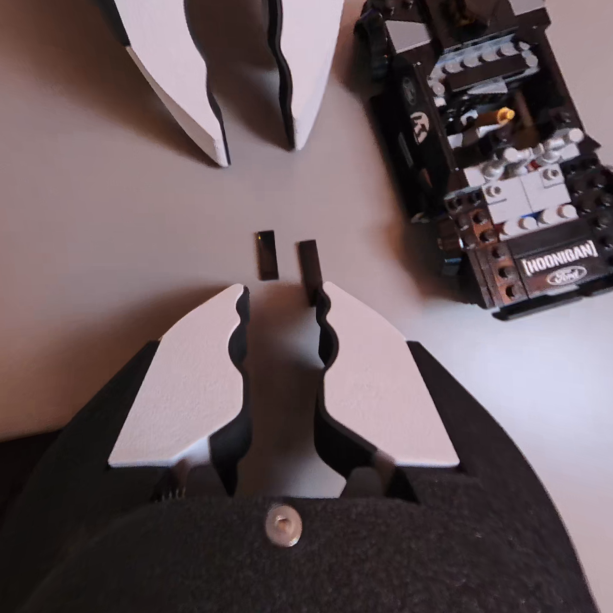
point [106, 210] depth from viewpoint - 0.15 m
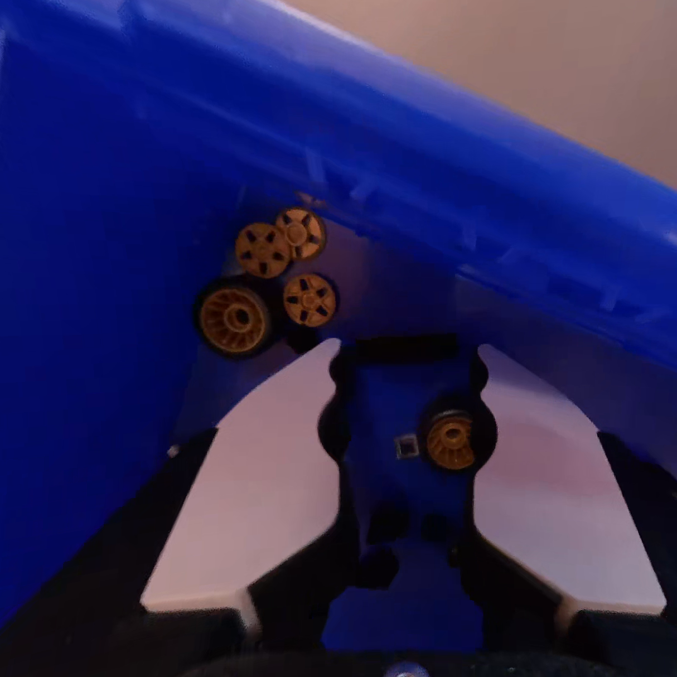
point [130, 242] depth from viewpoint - 0.11 m
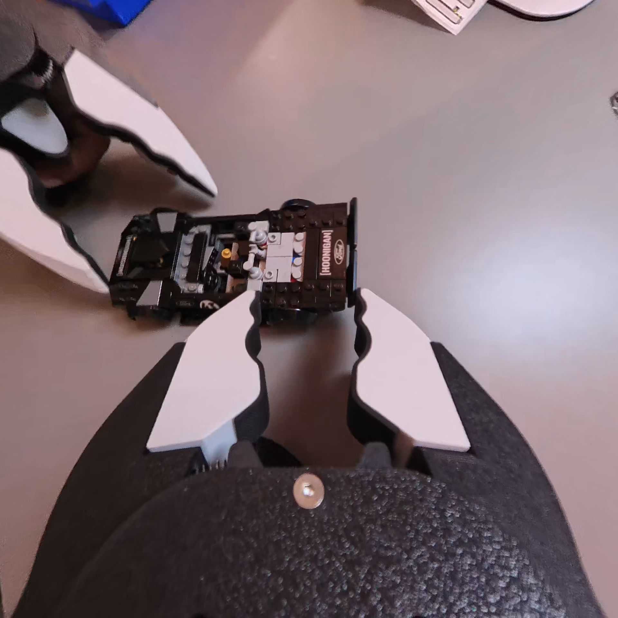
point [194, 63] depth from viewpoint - 0.25 m
